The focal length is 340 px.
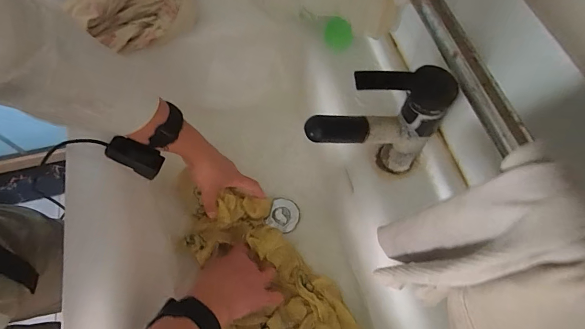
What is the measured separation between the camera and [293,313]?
0.479 m

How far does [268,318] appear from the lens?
0.470 metres

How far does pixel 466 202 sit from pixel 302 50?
0.418 m

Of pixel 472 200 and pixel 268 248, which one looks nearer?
pixel 472 200

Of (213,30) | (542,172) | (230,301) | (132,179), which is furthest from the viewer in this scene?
(213,30)

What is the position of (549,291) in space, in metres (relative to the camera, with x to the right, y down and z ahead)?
(0.126, 0.063, 0.167)

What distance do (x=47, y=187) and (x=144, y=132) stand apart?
1116mm

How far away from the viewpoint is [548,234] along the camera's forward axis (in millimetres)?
164

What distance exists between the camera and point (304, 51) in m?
0.558

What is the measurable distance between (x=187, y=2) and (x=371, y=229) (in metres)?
0.439

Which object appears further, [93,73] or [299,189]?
[299,189]

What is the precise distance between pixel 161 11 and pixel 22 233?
0.412 metres

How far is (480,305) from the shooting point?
22.2 centimetres

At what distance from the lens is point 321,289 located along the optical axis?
0.487m

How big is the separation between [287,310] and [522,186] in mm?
382

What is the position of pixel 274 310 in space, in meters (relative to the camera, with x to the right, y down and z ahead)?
(-0.026, 0.204, 0.475)

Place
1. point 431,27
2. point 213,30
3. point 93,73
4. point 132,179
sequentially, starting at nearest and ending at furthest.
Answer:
point 431,27 < point 93,73 < point 132,179 < point 213,30

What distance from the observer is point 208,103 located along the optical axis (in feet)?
2.076

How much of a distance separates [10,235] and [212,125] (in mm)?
357

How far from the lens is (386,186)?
0.471m

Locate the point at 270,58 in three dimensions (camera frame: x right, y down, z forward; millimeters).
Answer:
(-39, -184, 590)

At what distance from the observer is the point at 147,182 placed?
498 mm

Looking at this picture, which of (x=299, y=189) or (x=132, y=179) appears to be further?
(x=299, y=189)
